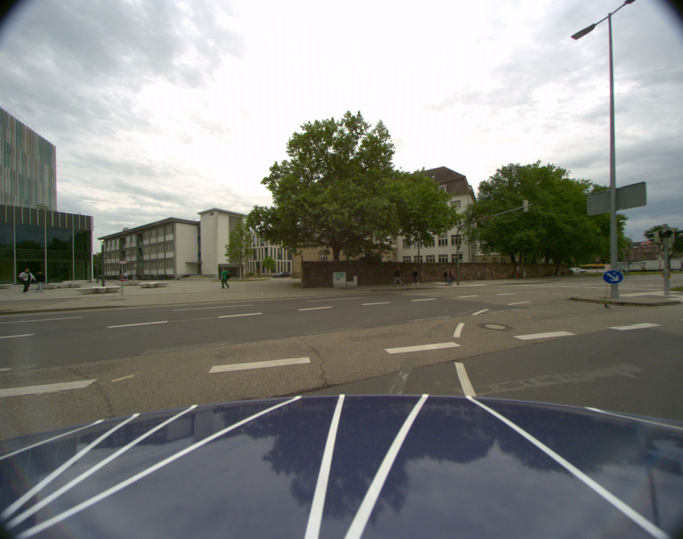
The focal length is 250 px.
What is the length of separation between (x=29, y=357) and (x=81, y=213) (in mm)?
46634

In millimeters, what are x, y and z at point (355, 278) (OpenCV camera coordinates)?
(1286, 828, 22911)

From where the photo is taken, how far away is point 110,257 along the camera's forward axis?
2588 inches

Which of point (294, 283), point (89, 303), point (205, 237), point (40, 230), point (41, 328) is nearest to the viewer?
point (41, 328)

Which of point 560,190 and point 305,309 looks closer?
point 305,309

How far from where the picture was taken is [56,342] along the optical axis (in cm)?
604

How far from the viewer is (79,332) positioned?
282 inches

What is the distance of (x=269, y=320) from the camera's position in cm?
842

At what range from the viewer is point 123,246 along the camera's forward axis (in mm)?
60747

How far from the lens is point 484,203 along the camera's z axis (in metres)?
34.9

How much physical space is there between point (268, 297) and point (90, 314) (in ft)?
27.5

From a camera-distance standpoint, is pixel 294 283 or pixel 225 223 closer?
pixel 294 283

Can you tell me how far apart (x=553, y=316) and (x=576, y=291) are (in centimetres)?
981

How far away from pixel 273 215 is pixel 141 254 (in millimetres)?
51047

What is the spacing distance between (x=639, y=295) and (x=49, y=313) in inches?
1091

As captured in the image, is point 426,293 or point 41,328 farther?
point 426,293

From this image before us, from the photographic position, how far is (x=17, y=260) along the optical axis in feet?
103

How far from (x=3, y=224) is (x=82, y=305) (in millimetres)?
33661

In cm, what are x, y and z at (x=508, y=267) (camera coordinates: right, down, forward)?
(2365, -27, 3469)

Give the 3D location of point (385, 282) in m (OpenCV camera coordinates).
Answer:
(4.42, 1.35, 24.79)

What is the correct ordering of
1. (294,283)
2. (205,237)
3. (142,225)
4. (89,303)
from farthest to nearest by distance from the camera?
1. (142,225)
2. (205,237)
3. (294,283)
4. (89,303)

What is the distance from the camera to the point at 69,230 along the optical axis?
35228mm

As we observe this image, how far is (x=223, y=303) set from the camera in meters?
14.0
